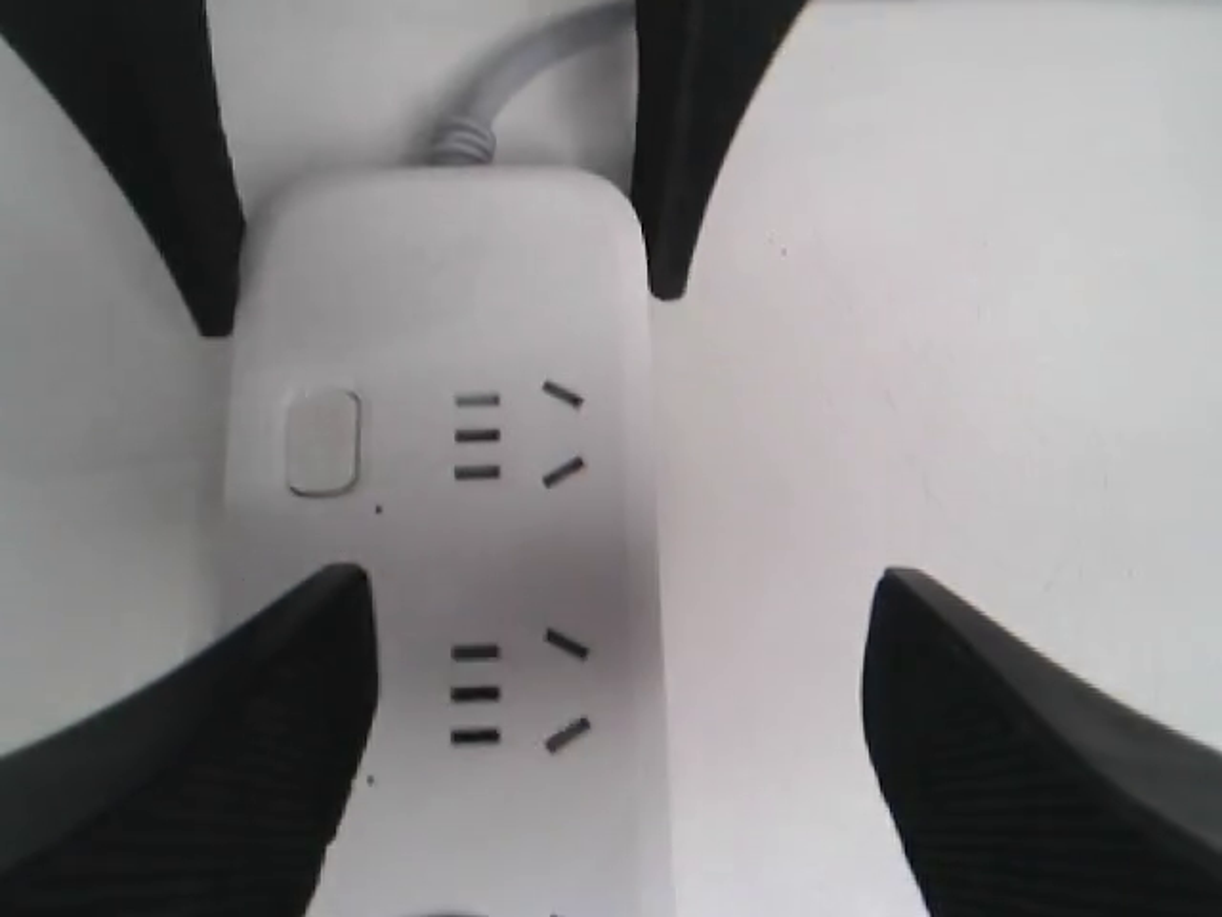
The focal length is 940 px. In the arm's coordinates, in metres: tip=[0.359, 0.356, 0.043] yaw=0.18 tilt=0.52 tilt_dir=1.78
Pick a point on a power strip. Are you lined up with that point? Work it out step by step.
Power strip: at (440, 409)
Spot straight below the gripper: (617, 664)
Error right in the picture ~ -0.030 m
Error up in the picture ~ 0.040 m
Picture right, in the arm's axes = (cos(yaw), sin(yaw)) = (cos(0.18), sin(0.18)) = (0.984, 0.179)
Picture up, in the arm's axes = (-sin(yaw), cos(yaw)) = (-0.179, 0.984)
Move = error right * picture right + error up * picture up = -0.030 * (0.984, 0.179) + 0.040 * (-0.179, 0.984) = (-0.037, 0.034) m
Goal = tip + move = (0.359, 0.356) + (-0.037, 0.034) = (0.322, 0.390) m
Length of the move = sqrt((-0.037)**2 + 0.034**2) = 0.050 m
Lined up (within 0.02 m)? 0.050 >= 0.02, so no
